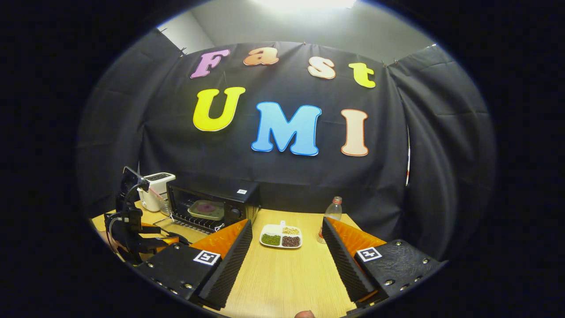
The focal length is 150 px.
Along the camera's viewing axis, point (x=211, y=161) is 27.5 in out.
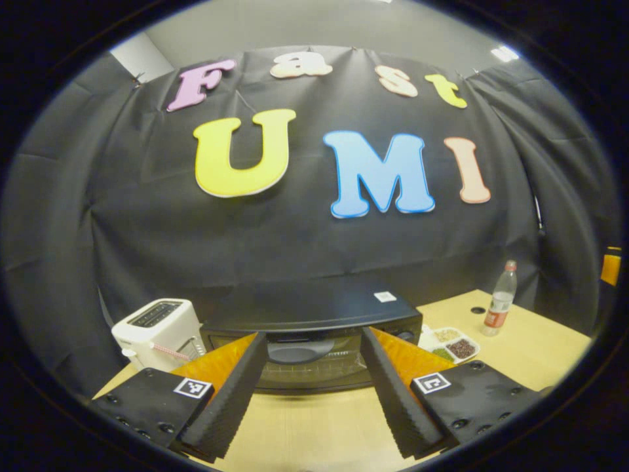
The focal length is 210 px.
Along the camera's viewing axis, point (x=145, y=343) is 9.3 in out.
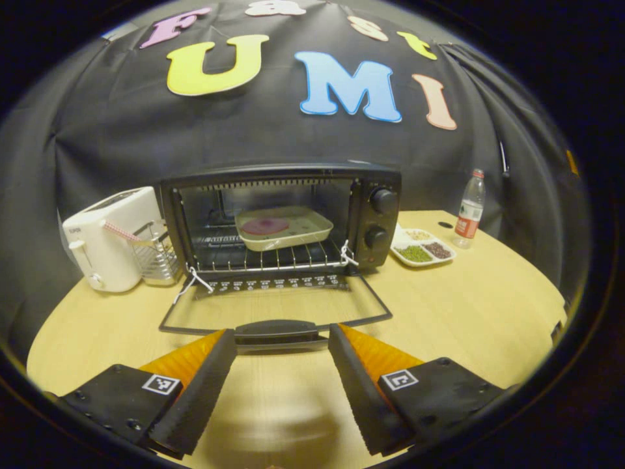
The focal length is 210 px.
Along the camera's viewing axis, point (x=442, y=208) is 29.8 in out.
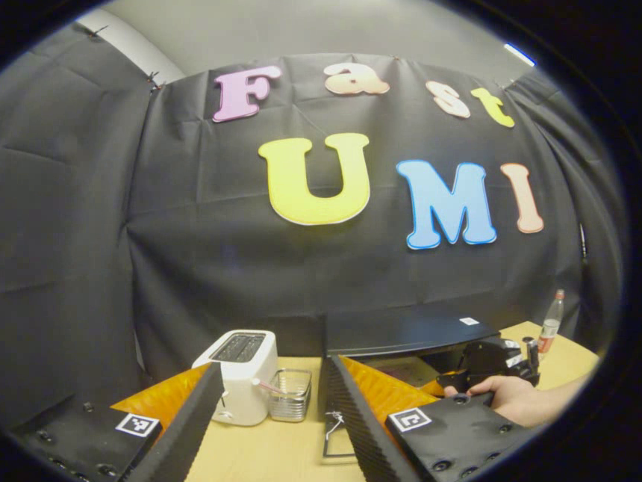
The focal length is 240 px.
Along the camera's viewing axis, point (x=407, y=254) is 27.2 in out.
